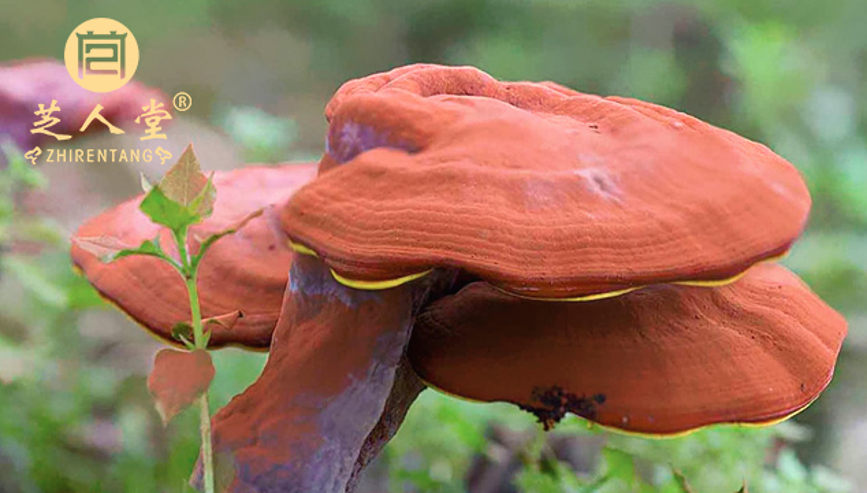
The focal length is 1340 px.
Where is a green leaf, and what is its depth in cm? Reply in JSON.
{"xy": [181, 195], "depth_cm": 33.4}
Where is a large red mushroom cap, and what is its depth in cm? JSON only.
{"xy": [536, 189], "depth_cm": 31.5}
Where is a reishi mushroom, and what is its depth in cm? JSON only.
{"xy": [639, 351], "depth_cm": 35.8}
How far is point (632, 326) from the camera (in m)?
0.363
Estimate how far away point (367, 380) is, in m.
0.373
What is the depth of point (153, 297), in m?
0.400
